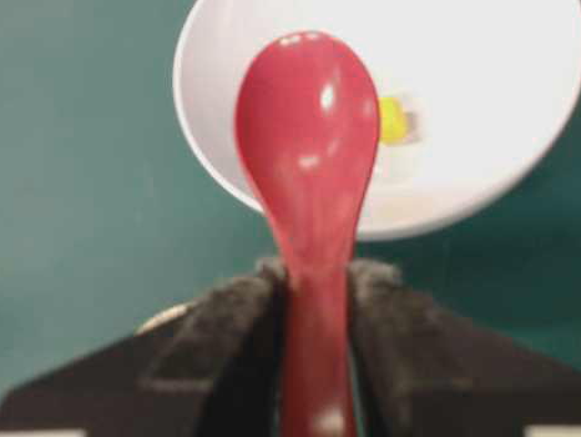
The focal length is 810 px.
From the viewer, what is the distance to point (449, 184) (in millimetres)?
321

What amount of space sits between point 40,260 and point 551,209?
224 mm

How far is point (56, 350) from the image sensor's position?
13.64 inches

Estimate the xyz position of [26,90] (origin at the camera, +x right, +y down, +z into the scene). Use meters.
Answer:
(-0.132, -0.064, 0.416)

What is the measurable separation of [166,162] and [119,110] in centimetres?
4.2

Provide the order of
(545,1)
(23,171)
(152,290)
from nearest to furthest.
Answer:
(545,1)
(152,290)
(23,171)

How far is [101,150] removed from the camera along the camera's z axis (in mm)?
389

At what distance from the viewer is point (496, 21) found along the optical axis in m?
0.331

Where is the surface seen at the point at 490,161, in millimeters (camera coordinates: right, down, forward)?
(76, -22, 306)

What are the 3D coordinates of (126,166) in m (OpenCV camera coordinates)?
(-0.076, -0.024, 0.382)

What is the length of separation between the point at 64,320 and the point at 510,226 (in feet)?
0.634

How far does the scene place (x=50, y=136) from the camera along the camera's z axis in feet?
1.310

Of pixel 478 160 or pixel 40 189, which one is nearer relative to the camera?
pixel 478 160

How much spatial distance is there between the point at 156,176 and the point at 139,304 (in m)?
0.062

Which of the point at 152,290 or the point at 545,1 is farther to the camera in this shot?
the point at 152,290

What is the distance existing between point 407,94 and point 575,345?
130 millimetres

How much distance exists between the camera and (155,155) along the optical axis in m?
0.381

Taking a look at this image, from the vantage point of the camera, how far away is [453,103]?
1.133 ft

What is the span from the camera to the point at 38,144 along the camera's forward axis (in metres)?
0.399

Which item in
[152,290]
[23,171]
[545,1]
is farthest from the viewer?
[23,171]

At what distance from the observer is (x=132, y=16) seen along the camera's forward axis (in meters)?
0.426

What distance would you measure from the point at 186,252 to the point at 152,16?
0.455ft

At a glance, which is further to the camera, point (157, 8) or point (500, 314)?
point (157, 8)
